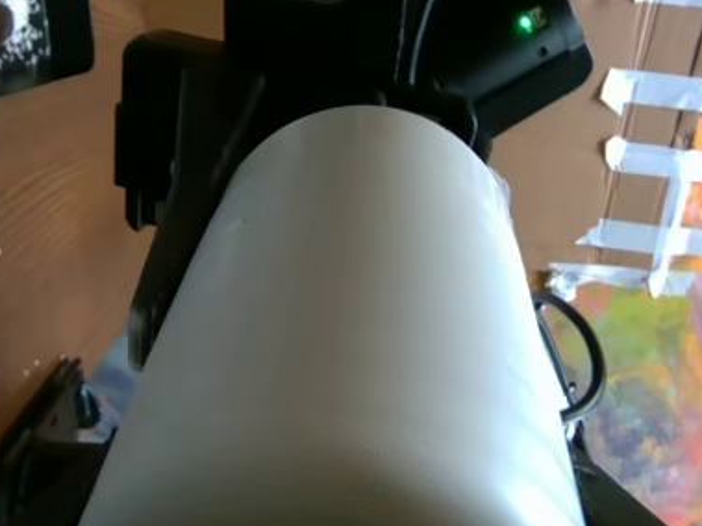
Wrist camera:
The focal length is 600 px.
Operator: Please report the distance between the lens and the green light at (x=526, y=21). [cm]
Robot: roughly 21cm
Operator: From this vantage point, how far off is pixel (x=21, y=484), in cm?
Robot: roughly 49cm
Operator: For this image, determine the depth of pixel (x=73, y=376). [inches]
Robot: roughly 25in
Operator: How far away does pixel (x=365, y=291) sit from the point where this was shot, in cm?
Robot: roughly 8cm
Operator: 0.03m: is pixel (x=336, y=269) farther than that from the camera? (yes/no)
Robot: yes
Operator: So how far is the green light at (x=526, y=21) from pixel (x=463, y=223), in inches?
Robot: roughly 6in
